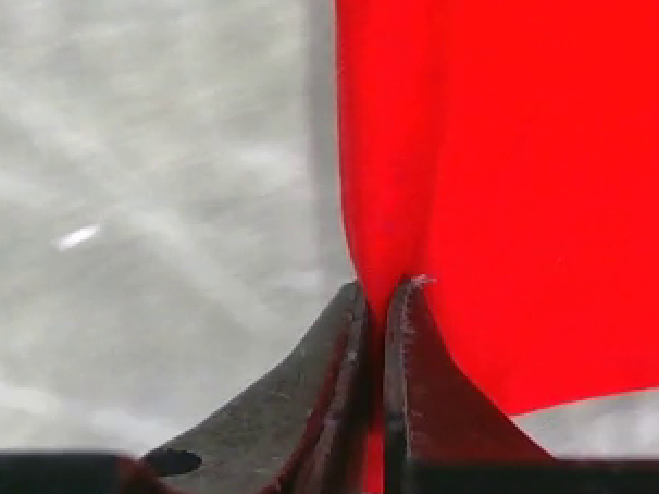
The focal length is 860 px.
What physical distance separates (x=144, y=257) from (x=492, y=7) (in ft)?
0.331

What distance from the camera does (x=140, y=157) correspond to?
20.5 centimetres

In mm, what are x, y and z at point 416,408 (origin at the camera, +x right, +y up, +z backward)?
(9, -17, -92)

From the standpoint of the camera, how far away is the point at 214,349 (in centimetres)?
21.6

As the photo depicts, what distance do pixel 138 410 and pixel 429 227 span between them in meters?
0.088

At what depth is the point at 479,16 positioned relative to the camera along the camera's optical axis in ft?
0.602

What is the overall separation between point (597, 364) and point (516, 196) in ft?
0.154

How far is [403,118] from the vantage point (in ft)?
0.620

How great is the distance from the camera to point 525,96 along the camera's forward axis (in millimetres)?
187

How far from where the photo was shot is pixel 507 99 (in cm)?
18.7

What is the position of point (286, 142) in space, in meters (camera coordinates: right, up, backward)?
(-0.010, 0.025, -0.202)

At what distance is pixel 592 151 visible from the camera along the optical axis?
189mm

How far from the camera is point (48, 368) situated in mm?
220

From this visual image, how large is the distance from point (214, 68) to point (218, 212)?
0.111ft

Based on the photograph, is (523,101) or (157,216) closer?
(523,101)

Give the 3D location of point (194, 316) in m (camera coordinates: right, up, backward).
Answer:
(-0.032, -0.017, -0.214)

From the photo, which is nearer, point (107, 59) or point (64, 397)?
point (107, 59)

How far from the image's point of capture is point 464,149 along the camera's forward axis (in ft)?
0.625

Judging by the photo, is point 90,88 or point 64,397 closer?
point 90,88

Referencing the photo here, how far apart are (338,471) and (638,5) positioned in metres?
0.137

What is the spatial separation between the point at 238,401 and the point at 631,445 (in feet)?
0.500
